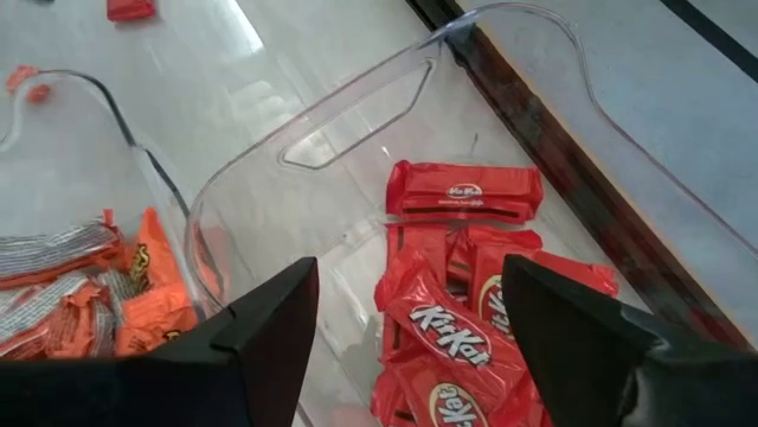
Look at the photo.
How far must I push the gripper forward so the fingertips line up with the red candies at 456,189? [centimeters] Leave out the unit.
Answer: 10.7
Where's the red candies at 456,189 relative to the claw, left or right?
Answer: right
